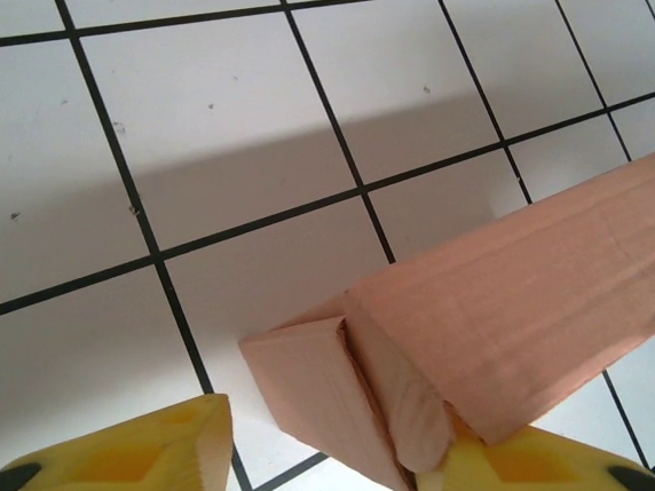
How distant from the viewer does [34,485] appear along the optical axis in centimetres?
5.8

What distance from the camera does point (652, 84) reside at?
13.03 inches

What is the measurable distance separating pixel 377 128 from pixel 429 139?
1.24 inches

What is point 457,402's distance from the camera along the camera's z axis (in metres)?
0.082

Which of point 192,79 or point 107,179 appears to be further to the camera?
point 192,79

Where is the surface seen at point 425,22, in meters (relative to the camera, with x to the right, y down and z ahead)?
(0.056, -0.127, 0.261)

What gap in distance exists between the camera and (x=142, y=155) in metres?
0.185

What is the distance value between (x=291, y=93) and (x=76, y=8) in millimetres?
97

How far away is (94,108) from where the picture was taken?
18.2 cm

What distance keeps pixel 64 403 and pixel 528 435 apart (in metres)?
0.152

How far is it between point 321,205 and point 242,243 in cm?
4.2

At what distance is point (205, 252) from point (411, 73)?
150mm

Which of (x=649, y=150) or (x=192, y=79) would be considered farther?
(x=649, y=150)

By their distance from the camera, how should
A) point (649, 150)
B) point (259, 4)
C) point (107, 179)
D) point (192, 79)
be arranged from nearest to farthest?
point (107, 179) < point (192, 79) < point (259, 4) < point (649, 150)

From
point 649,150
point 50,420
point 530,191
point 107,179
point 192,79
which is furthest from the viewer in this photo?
point 649,150

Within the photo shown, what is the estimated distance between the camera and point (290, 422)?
162 millimetres

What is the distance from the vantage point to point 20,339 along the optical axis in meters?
0.155

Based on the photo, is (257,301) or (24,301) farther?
(257,301)

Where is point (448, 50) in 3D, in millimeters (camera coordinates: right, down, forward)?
(69, -112, 263)

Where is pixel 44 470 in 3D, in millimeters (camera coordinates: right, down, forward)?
(-40, 32, 61)

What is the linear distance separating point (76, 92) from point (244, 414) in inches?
5.76

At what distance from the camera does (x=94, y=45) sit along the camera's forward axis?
187 mm

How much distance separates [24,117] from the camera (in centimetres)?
17.1
